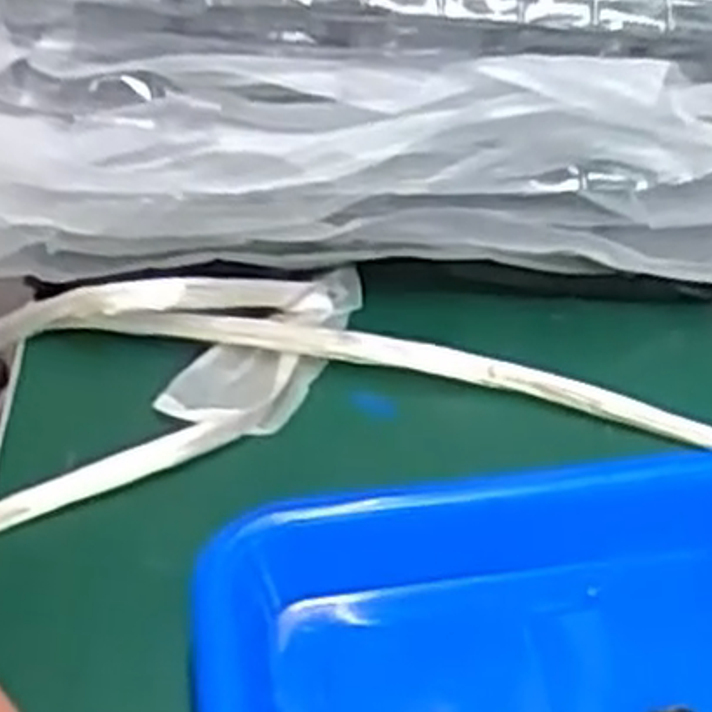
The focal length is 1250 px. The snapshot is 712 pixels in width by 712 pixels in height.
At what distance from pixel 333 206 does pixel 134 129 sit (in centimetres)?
7.5

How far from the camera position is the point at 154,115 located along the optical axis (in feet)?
1.494

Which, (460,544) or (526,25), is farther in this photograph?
(526,25)

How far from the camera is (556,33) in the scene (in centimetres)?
42.6

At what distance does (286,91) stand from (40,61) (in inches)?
3.44

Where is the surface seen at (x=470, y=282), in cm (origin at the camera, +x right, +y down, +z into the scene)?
(4.5, -2.8, 48.2)

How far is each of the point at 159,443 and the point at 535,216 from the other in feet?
0.526

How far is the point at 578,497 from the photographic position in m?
0.373

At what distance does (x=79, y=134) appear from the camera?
451mm

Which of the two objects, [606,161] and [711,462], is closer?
[711,462]

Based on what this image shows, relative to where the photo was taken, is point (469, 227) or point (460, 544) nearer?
point (460, 544)

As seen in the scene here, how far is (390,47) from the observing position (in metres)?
0.434

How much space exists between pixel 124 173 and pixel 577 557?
20.5 cm

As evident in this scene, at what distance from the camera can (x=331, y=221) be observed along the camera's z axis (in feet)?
1.514

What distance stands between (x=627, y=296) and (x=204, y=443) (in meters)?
0.175

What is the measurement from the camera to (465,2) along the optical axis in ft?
1.369

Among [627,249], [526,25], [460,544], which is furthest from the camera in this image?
[627,249]

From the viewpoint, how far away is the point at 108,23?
0.438 metres

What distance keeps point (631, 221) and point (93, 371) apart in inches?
8.04

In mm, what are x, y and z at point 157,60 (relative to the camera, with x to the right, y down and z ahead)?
(-68, -102, 438)

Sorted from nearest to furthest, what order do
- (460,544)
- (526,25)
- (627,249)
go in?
(460,544), (526,25), (627,249)

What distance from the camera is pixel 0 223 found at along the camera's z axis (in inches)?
17.20

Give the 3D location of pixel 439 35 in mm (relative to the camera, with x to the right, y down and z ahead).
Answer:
(29, -109, 428)
